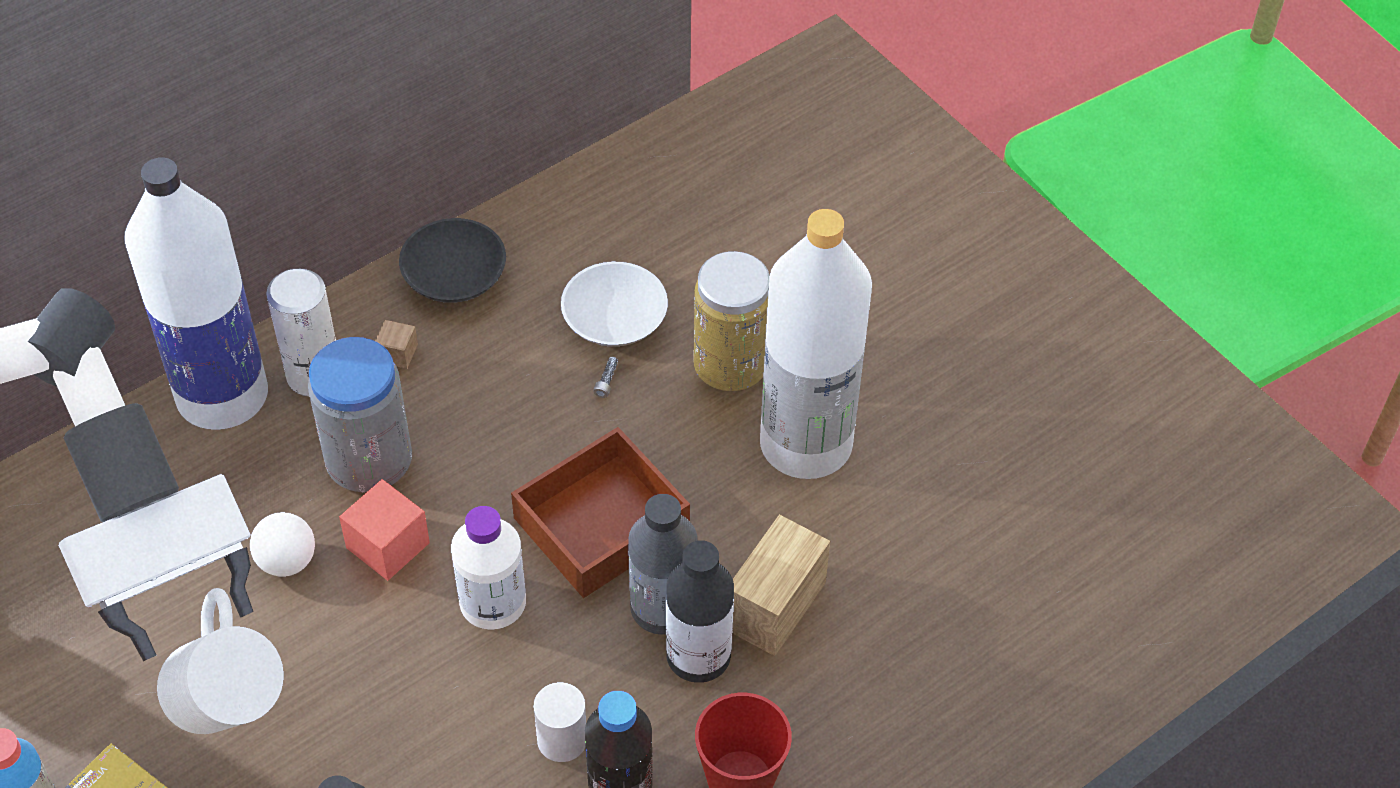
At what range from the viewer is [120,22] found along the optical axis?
2.092 meters

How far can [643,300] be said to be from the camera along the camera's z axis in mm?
2098

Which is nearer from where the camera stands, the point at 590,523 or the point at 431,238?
the point at 590,523

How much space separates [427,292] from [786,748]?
634mm

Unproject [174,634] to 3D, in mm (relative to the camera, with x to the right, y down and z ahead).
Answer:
(-463, 212, 1875)

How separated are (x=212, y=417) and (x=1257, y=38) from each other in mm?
1413

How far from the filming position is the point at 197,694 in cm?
162.4

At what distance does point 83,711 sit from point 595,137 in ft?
3.727

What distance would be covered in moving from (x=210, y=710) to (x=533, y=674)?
324mm

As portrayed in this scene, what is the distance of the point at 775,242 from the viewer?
2.154 meters

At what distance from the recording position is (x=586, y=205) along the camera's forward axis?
2.181m

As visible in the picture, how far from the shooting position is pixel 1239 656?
1.875 m

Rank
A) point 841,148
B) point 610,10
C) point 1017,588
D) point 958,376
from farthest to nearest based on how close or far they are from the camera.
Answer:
point 610,10
point 841,148
point 958,376
point 1017,588

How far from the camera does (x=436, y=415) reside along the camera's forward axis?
2.020 meters

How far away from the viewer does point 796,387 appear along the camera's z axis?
1.874 m

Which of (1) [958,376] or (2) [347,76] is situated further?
(2) [347,76]

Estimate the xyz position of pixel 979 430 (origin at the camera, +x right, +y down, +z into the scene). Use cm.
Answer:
(26.5, 3.5, 201.8)
